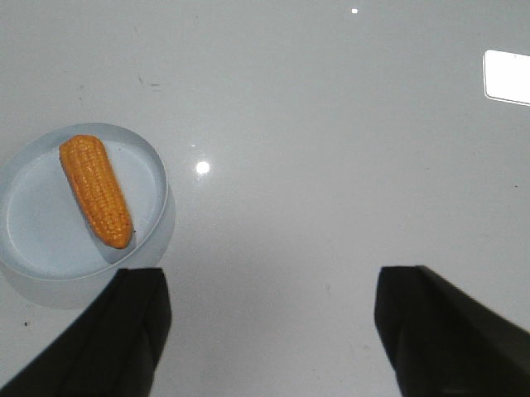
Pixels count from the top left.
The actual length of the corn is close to 13 centimetres.
